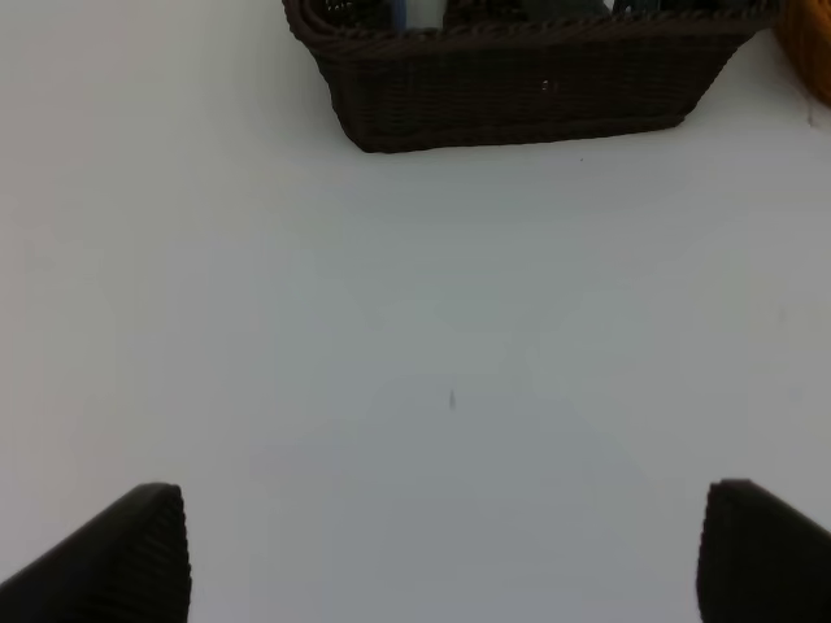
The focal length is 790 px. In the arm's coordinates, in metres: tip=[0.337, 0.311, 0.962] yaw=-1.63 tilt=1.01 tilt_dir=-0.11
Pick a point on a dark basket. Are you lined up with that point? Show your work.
Dark basket: pixel (520, 91)
Spot straight below the gripper: below the picture
Error right in the picture ≈ 0.078 m
Error up in the picture ≈ 0.353 m
Picture right, in the arm's axes = (cos(yaw), sin(yaw)) = (cos(-1.63), sin(-1.63)) = (-0.059, -0.998)
Picture up, in the arm's axes = (-sin(yaw), cos(yaw)) = (0.998, -0.059)
Move = error right × picture right + error up × picture up = 0.078 × (-0.059, -0.998) + 0.353 × (0.998, -0.059) = (0.348, -0.099) m
New position = tip + move = (0.337, 0.311) + (0.348, -0.099) = (0.685, 0.212) m
Length of the move = √(0.348² + (-0.099)²) = 0.362 m
Lined up (within 0.02 m)? 0.362 ≥ 0.02, so no
